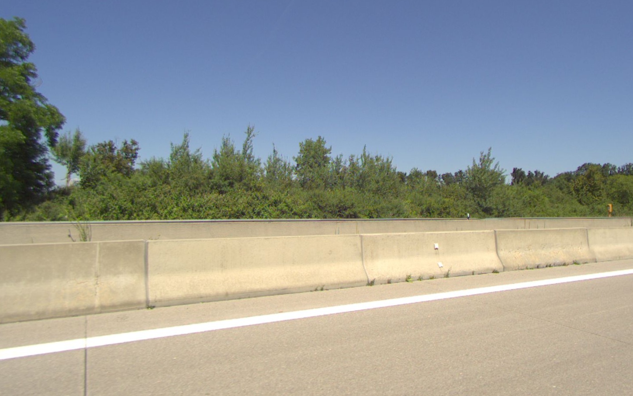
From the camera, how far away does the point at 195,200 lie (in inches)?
1175

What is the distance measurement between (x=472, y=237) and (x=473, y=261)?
0.48m

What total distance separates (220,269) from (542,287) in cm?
523

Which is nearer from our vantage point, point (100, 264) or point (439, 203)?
point (100, 264)

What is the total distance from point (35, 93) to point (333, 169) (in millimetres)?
24236

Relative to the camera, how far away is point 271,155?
144ft

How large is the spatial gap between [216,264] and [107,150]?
29.3 meters

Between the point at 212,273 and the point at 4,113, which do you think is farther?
the point at 4,113

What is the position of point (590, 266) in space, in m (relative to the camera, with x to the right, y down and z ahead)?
(5.98, 1.44, 9.16)

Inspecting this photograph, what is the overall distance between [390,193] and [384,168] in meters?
4.28

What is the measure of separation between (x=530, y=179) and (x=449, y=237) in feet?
174

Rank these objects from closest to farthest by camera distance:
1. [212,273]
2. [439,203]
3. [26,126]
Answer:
[212,273]
[26,126]
[439,203]

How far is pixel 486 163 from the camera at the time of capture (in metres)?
45.0

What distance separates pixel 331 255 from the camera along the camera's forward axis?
725 centimetres

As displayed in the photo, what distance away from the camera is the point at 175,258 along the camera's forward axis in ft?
19.9

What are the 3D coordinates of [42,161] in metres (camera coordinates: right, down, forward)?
(-20.04, -2.58, 32.33)

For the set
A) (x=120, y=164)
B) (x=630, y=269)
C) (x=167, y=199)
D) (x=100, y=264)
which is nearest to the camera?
(x=100, y=264)

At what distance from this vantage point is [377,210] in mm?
37387

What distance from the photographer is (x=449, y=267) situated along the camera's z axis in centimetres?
829

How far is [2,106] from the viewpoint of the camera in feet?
90.4

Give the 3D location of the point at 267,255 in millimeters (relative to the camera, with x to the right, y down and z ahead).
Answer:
(-753, 844, 6667)

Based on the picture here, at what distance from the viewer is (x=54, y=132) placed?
28.9 metres

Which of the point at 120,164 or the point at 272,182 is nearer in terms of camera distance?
the point at 120,164
